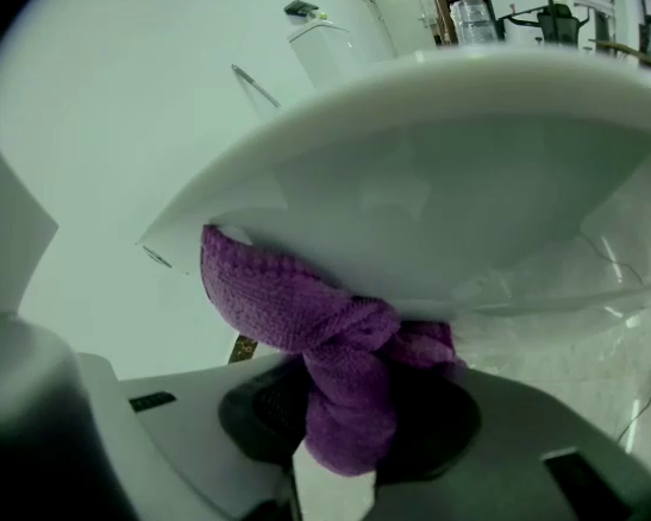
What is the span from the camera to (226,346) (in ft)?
1.898

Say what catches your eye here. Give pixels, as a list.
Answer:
- purple knitted cloth (323, 334)

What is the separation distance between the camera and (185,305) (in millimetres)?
478

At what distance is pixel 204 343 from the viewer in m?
0.518

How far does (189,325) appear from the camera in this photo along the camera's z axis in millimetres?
486

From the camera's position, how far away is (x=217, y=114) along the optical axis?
0.484 m

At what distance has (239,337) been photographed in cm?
62.1
